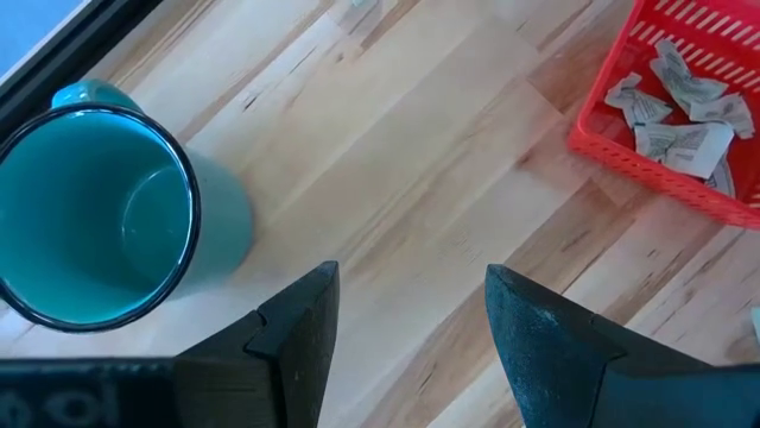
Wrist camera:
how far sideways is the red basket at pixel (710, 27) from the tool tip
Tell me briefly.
Just about 20cm right.
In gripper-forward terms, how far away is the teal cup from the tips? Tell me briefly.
Something like 15cm.
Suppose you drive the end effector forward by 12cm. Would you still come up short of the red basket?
yes
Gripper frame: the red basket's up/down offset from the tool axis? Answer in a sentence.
Moving 9cm up aligns it.
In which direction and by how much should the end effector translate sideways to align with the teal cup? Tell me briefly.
For the teal cup: 19cm left.
